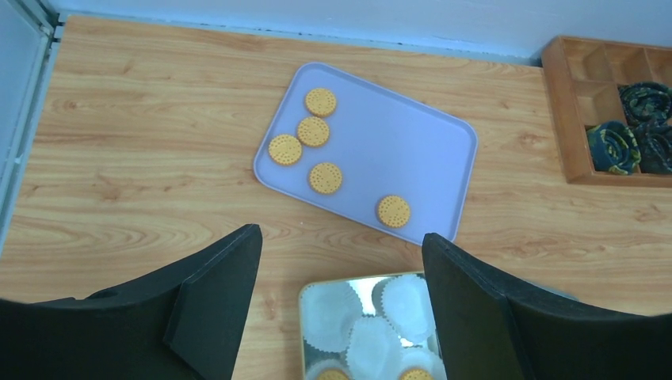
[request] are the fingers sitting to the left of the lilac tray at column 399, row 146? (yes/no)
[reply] Yes
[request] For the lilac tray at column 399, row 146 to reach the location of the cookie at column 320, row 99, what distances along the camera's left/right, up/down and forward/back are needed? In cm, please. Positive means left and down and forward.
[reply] 12, -7, -1
